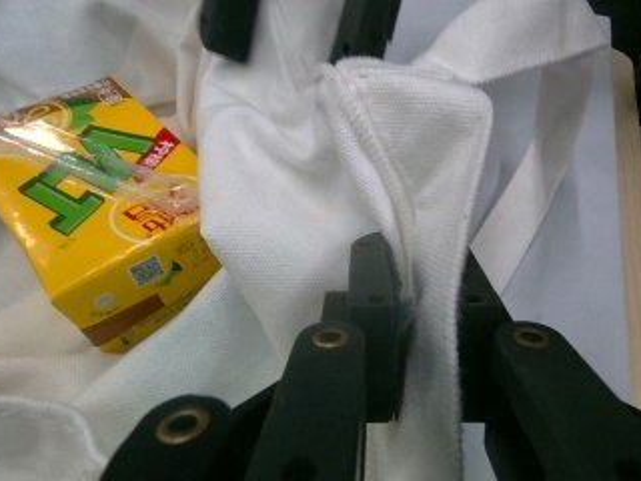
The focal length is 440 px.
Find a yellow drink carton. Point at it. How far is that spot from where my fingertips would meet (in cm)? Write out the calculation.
Where the fingertips would meet: pixel (401, 269), depth ≈ 11.4 cm
Yellow drink carton: pixel (83, 167), depth ≈ 15.8 cm
Ahead = object depth - fingertip depth = 15.8 - 11.4 = 4.4 cm
Right of the fingertips ≈ -11.3 cm
Down from the fingertips ≈ -3.4 cm
Straight-line distance = √(ahead² + right² + down²) = √(4.4² + (-11.3)² + (-3.4)²) = 12.6 cm
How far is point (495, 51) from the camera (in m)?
0.117
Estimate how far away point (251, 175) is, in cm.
12.5
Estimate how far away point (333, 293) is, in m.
0.091
